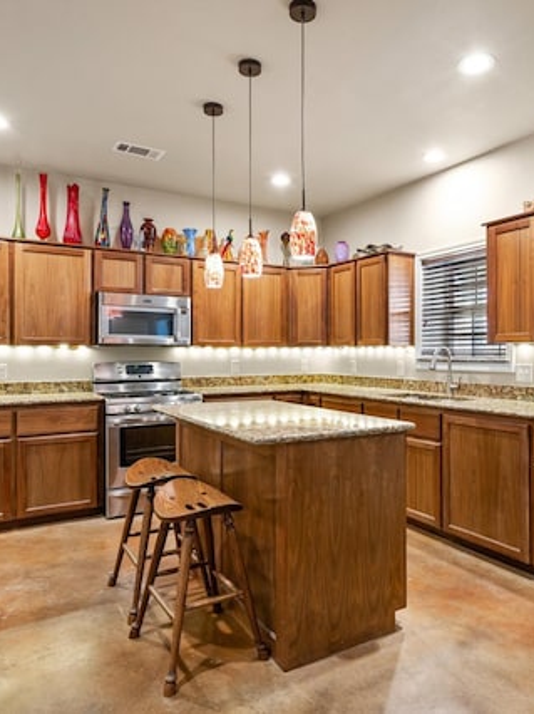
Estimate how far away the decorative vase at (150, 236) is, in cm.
497.3
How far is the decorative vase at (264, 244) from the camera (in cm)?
571.1
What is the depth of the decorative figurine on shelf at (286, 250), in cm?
592.2
